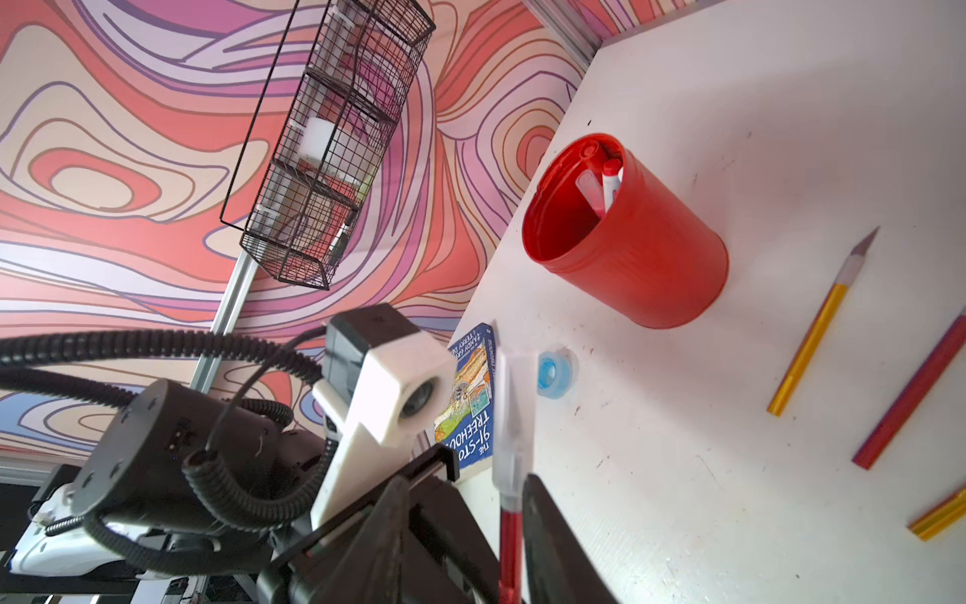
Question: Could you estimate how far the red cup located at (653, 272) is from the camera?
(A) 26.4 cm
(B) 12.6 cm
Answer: (A)

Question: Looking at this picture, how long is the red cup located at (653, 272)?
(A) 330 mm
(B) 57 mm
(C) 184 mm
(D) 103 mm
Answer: (C)

